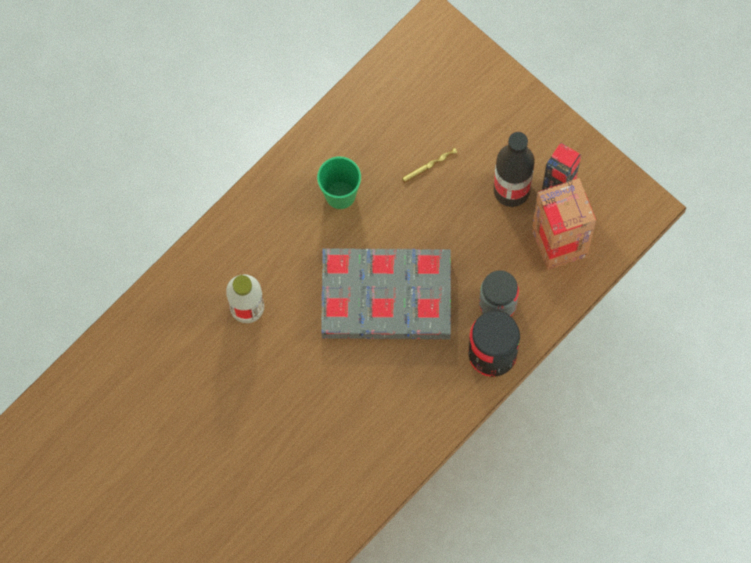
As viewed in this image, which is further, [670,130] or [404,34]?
[670,130]

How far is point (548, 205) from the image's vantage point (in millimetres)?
3787

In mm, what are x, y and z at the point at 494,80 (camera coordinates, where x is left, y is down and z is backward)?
(-196, -330, -4051)

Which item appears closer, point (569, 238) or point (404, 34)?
point (569, 238)

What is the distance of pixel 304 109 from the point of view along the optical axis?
4.702 m

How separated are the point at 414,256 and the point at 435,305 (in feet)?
0.289

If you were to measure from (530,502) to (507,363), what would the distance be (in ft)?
2.271

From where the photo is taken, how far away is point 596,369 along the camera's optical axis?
454.9cm

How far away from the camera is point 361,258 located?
12.902ft

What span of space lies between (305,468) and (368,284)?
309 millimetres

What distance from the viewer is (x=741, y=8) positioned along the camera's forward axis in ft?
15.587

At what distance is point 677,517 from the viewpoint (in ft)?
14.660

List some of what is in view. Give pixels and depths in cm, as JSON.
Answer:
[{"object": "cup", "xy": [339, 181], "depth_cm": 400.0}, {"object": "book", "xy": [386, 294], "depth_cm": 391.5}]

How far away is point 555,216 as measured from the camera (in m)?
3.782

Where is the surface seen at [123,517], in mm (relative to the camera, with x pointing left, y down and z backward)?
(393, 368, -3850)

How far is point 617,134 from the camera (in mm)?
4681

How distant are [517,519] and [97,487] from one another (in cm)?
92.7

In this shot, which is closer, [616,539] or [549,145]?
[549,145]
